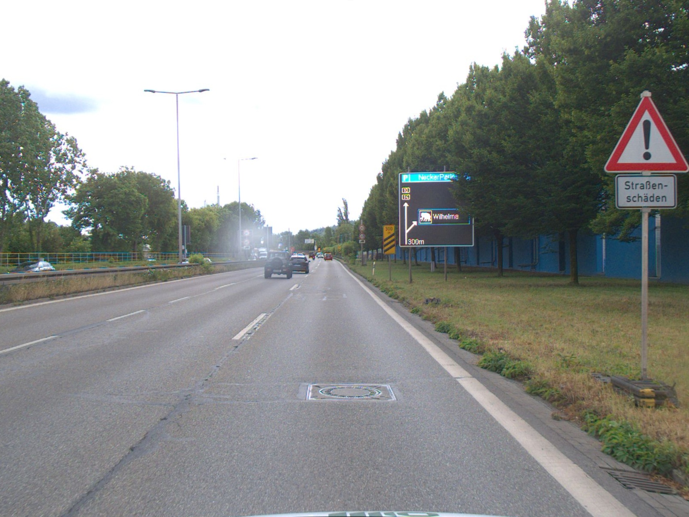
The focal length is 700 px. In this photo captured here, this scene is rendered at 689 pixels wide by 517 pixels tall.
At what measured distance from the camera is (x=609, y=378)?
7.36 m

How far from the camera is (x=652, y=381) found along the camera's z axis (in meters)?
6.75

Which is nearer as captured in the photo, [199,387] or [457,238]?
[199,387]

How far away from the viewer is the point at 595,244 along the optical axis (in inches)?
1573

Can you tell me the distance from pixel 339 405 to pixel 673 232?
92.0 feet

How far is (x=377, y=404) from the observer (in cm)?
718

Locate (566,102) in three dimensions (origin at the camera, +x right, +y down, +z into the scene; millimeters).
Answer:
(5688, -3806, 17760)

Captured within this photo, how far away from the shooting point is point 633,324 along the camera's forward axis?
13.1 metres

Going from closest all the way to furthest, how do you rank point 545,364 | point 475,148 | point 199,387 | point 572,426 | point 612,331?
point 572,426, point 199,387, point 545,364, point 612,331, point 475,148

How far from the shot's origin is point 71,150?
77.7m

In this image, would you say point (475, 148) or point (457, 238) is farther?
point (457, 238)

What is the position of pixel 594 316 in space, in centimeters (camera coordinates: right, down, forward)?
(538, 118, 1495)

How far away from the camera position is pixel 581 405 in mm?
6954

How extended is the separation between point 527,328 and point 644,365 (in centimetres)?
425

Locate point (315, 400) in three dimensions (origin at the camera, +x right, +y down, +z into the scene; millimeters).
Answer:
(-308, 1425, 7311)

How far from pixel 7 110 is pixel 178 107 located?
1052 inches

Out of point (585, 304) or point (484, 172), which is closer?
point (585, 304)

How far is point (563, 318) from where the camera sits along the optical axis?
1494 centimetres

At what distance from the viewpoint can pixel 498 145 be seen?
27506 millimetres

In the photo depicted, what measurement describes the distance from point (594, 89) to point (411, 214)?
1845 cm

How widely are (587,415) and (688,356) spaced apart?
3.19 meters

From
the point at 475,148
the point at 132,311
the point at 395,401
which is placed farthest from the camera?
the point at 475,148

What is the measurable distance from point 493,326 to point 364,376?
572 centimetres
